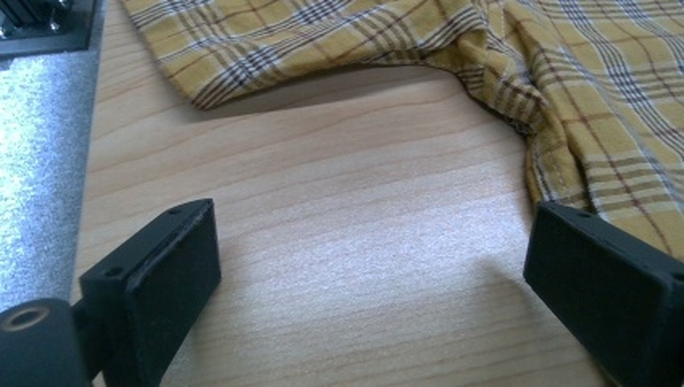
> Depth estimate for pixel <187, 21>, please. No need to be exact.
Estimated at 15 cm.
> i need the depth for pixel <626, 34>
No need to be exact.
I'd say 15 cm.
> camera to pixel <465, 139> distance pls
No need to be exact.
I'd say 13 cm.
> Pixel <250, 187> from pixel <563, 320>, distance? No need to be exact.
The distance is about 9 cm.
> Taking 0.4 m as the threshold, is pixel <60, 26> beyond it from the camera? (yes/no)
Yes
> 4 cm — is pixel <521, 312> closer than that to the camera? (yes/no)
No
